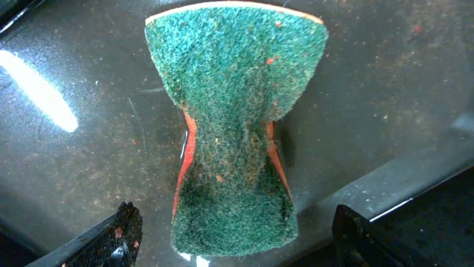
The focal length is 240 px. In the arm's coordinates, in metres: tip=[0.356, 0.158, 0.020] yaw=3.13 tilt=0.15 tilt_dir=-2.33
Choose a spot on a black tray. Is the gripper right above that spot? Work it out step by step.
Black tray: pixel (385, 96)
Spot straight below the gripper: (235, 219)
Error right in the picture ≈ 0.075 m
Error up in the picture ≈ 0.042 m
Picture right, in the arm's axes = (cos(yaw), sin(yaw)) = (cos(3.13), sin(3.13)) = (-1.000, 0.012)
Picture up, in the arm's axes = (-sin(yaw), cos(yaw)) = (-0.012, -1.000)
Move = error right × picture right + error up × picture up = 0.075 × (-1.000, 0.012) + 0.042 × (-0.012, -1.000) = (-0.076, -0.041) m
Goal = tip + move = (0.356, 0.158) + (-0.076, -0.041) = (0.280, 0.117) m
Distance to move = √((-0.076)² + (-0.041)²) = 0.086 m
Lined up (within 0.02 m)? 0.086 ≥ 0.02, so no
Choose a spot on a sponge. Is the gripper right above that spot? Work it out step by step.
Sponge: pixel (232, 111)
Spot straight below the gripper: (235, 219)
Error right in the picture ≈ -0.002 m
Error up in the picture ≈ 0.045 m
Picture right, in the arm's axes = (cos(yaw), sin(yaw)) = (cos(3.13), sin(3.13)) = (-1.000, 0.012)
Picture up, in the arm's axes = (-sin(yaw), cos(yaw)) = (-0.012, -1.000)
Move = error right × picture right + error up × picture up = -0.002 × (-1.000, 0.012) + 0.045 × (-0.012, -1.000) = (0.001, -0.045) m
Goal = tip + move = (0.356, 0.158) + (0.001, -0.045) = (0.357, 0.113) m
Distance to move = √(0.001² + (-0.045)²) = 0.045 m
Lined up (within 0.02 m)? 0.045 ≥ 0.02, so no
